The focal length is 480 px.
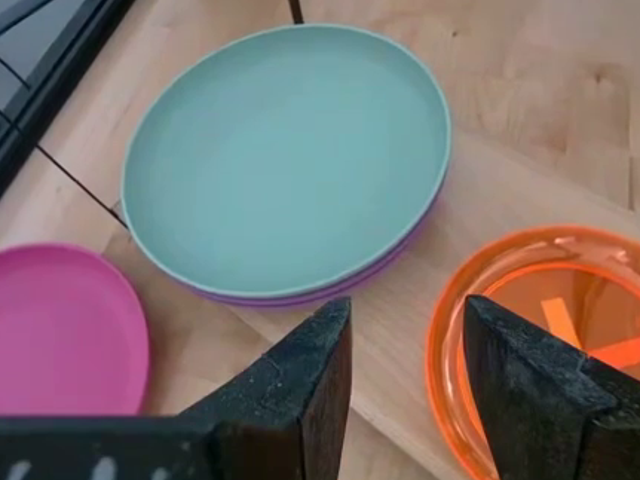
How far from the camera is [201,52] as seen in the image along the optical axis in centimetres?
46.9

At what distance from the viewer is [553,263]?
0.263m

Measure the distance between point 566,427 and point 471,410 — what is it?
18.8 cm

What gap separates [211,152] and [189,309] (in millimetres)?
111

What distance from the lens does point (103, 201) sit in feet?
1.327

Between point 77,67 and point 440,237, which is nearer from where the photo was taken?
point 440,237

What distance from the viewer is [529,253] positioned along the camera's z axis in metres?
0.265

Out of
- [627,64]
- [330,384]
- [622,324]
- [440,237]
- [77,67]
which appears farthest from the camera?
[77,67]

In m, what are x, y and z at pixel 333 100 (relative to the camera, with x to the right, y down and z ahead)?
(0.009, -0.092, 0.318)

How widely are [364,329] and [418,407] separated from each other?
52mm

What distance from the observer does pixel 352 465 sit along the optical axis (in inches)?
10.96

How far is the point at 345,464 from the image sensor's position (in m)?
0.280

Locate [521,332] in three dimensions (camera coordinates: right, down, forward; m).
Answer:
(0.036, 0.016, 0.082)

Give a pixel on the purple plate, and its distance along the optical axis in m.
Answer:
(366,272), 0.245 m

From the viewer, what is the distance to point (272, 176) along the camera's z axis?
0.312 m

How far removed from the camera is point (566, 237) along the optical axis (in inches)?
10.31

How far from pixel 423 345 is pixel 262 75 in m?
0.210

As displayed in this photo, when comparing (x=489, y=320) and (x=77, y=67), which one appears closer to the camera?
(x=489, y=320)
